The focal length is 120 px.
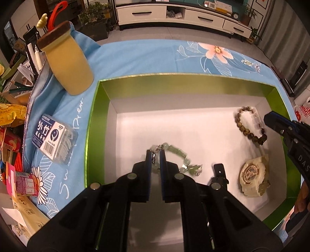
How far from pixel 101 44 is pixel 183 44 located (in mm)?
1268

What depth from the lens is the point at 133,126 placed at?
16.4 centimetres

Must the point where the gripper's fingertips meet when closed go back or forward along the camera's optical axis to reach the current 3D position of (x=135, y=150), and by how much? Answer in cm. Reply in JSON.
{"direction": "forward", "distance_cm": 2.0}

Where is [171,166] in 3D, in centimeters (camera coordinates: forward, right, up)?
(9.4, 1.4, -3.6)

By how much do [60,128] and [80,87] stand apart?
0.305ft

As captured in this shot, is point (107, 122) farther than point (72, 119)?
No

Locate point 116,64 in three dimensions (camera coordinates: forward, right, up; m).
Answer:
(0.221, -0.082, 0.122)

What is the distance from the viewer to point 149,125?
0.540 ft

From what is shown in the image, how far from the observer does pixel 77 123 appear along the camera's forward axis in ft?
0.546

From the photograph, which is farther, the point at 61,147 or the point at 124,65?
the point at 124,65

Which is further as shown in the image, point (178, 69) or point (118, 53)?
point (118, 53)

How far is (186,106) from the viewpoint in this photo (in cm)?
16.7

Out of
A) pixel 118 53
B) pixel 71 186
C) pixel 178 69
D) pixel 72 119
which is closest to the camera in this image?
pixel 71 186

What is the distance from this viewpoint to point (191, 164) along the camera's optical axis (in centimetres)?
14.2

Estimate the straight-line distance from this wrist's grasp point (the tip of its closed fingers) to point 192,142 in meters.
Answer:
0.057

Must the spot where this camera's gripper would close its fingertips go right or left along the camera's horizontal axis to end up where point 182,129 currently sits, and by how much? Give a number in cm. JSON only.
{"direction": "right", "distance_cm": 3.9}

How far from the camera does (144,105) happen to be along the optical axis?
158 mm

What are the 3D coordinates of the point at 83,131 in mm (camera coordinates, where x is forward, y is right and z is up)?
(161, -111, -14)

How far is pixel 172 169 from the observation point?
0.294ft

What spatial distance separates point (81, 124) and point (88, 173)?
0.117 meters

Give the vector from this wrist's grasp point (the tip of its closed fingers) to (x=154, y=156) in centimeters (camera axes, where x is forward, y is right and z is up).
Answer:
(1.4, 0.0, -0.7)

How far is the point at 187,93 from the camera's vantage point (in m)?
0.141

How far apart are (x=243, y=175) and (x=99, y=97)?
0.207m

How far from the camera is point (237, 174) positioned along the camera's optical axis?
0.133 meters

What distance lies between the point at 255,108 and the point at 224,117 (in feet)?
0.318

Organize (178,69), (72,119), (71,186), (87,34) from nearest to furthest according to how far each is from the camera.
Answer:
(71,186) < (72,119) < (178,69) < (87,34)

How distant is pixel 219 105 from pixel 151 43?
226 millimetres
